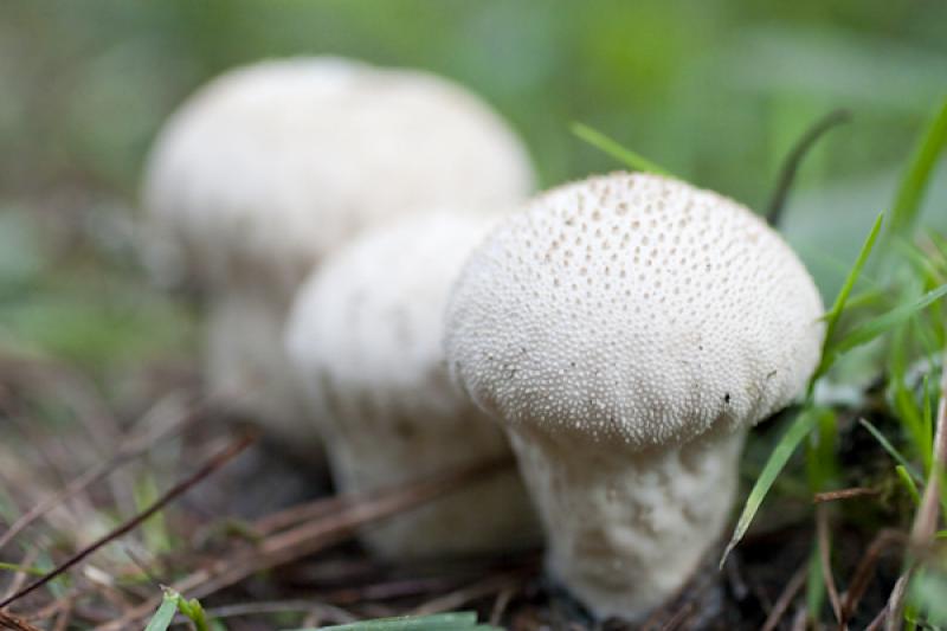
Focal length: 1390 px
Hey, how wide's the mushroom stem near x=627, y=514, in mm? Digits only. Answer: 22
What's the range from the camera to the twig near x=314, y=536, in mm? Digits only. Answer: 188
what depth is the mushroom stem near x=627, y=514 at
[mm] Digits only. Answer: 158
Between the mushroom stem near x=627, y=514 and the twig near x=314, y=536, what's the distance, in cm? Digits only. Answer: 5.0
